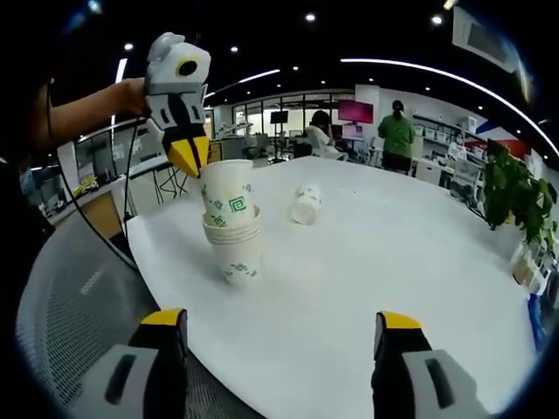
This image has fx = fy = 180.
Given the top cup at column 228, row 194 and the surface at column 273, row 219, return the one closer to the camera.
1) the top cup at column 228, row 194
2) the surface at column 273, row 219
1)
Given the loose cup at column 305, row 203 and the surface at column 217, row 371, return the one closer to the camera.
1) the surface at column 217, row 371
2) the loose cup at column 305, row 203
1)
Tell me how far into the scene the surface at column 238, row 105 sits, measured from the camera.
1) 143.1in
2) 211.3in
2)
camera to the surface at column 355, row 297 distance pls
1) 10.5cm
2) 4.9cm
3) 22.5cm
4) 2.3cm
3)
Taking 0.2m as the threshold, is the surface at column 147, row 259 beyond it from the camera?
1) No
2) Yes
2)
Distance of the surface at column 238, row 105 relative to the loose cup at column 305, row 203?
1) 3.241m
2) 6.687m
2)
